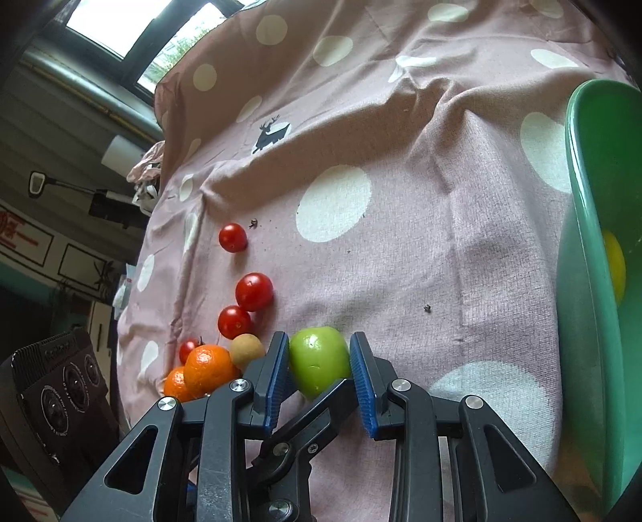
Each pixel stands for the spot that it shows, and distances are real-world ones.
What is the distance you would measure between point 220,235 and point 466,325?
20.9 centimetres

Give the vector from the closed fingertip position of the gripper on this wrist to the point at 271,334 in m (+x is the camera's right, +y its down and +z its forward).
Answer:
(-0.036, 0.006, 0.045)

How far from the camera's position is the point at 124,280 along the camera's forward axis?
80.2 centimetres

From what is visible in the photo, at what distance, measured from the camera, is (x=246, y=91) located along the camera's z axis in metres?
0.382

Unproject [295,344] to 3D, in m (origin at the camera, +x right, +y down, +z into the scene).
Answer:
(-0.012, 0.034, 0.120)

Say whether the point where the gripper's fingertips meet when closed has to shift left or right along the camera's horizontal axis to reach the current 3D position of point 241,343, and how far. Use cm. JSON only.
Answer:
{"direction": "left", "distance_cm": 5.5}

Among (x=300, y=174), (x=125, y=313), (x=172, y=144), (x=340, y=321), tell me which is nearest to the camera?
(x=340, y=321)

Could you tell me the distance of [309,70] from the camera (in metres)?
0.283

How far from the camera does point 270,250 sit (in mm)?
208

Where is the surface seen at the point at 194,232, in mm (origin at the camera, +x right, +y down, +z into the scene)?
(-137, -47, 244)

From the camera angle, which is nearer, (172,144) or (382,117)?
(382,117)

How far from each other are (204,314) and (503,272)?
0.245 metres

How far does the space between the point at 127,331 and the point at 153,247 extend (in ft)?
0.537

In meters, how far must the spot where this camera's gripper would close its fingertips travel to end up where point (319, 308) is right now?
0.033

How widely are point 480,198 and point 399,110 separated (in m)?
0.103

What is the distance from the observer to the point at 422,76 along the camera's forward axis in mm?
140

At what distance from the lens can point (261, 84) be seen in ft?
1.197

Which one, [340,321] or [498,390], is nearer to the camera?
[498,390]

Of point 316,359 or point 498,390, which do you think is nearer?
point 498,390

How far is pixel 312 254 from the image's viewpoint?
180mm

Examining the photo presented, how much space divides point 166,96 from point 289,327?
620 millimetres

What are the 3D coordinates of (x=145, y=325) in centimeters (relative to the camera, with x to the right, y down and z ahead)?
(-26.1, 7.4, 29.9)

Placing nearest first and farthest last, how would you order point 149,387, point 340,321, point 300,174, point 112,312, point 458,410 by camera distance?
point 458,410, point 340,321, point 300,174, point 149,387, point 112,312

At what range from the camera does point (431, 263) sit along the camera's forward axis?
0.120 meters

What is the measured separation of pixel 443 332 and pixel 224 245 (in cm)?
19.2

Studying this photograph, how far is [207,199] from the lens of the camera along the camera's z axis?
258 millimetres

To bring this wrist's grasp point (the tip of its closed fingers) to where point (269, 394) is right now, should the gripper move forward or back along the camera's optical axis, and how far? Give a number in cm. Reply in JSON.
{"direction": "back", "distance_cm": 5.6}
